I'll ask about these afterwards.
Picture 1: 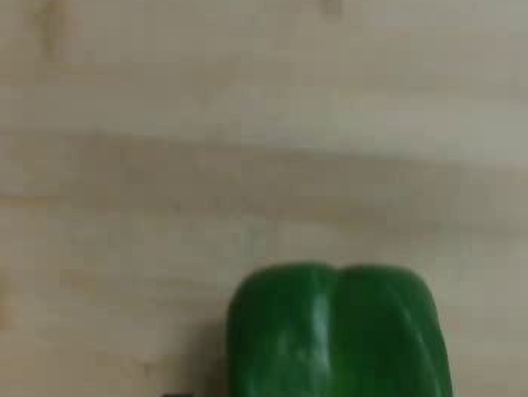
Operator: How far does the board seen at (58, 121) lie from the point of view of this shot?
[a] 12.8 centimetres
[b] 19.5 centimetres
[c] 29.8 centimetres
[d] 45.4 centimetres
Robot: c
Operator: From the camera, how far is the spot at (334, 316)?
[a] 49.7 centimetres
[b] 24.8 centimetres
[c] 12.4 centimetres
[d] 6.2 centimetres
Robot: b
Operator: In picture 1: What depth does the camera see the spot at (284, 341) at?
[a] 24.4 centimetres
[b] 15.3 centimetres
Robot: a
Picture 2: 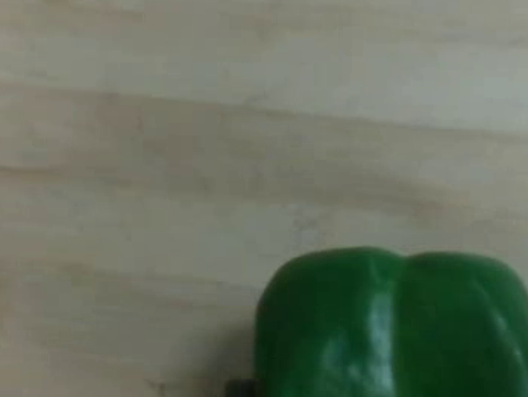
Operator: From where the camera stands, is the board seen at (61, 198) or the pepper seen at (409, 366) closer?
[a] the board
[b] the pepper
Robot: b
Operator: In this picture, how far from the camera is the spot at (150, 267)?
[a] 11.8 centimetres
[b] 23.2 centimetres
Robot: b
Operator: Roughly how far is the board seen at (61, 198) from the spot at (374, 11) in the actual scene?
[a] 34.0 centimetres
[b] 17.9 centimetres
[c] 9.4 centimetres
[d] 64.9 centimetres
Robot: c
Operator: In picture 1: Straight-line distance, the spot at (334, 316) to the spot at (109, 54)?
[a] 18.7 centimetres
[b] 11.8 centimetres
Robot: b
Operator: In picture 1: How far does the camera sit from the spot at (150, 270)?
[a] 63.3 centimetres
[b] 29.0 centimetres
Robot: b
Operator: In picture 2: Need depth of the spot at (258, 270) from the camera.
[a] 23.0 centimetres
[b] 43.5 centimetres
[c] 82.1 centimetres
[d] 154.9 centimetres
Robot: a
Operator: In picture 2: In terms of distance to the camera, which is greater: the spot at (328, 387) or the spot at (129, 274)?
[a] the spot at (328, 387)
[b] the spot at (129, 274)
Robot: b
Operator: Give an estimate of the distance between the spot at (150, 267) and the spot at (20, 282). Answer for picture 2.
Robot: 3.4 centimetres
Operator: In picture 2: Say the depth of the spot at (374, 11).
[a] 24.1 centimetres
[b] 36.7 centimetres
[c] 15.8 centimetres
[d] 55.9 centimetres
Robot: a
